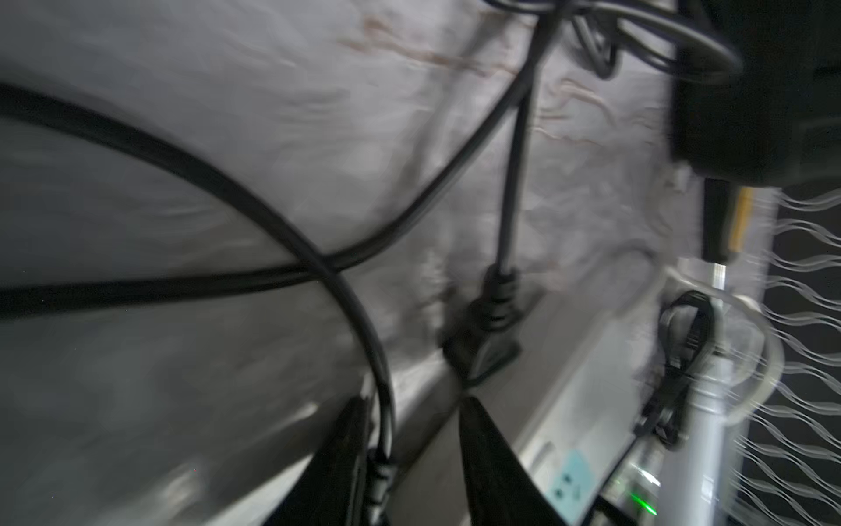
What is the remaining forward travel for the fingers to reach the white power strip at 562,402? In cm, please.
0.9 cm
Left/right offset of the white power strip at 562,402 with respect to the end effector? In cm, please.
Right: 5.4 cm
